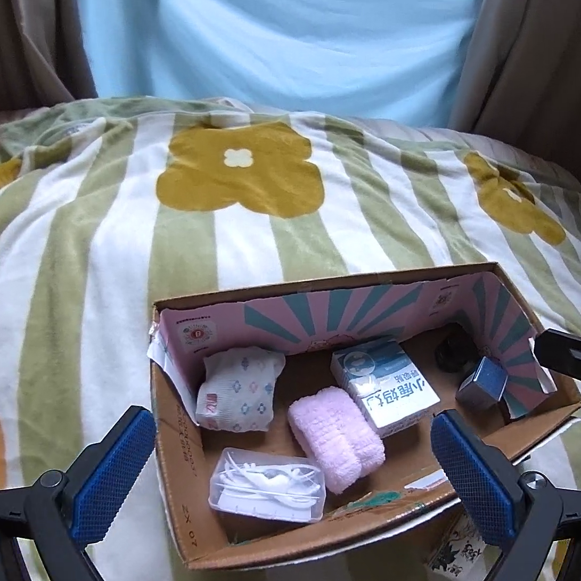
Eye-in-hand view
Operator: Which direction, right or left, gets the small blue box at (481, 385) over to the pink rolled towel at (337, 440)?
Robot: Left.
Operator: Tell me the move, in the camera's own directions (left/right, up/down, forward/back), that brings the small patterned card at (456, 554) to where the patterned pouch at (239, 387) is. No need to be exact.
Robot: 181mm left, then 152mm up, then 38mm forward.
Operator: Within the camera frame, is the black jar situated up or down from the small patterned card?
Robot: Up.
